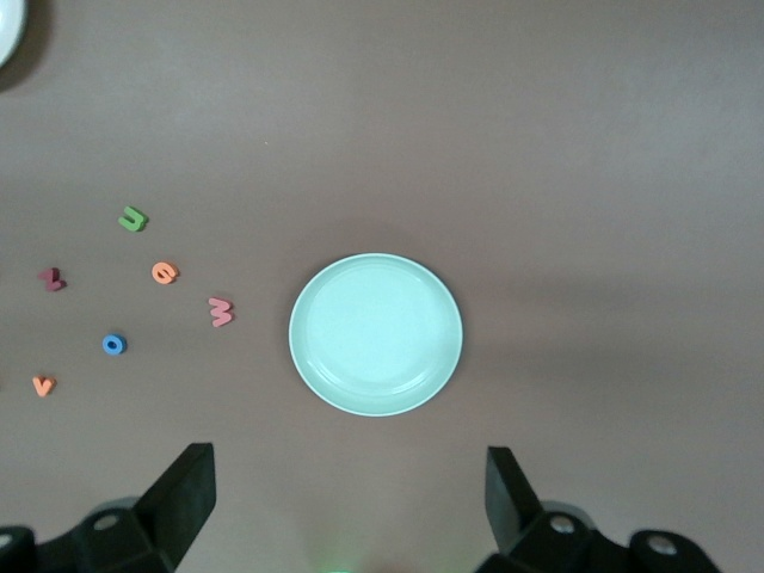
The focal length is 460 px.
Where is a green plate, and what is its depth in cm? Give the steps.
Location: (376, 334)
Edges: (289, 334), (462, 334)
Size in the image = 462 - 289 = 173 px
Physical size: about 20.0 cm
Depth = focal length * physical size / size in the image = 460 * 20.0 / 173 = 53.2 cm
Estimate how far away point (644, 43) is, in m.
0.469
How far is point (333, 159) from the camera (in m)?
0.507
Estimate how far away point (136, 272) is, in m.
0.546
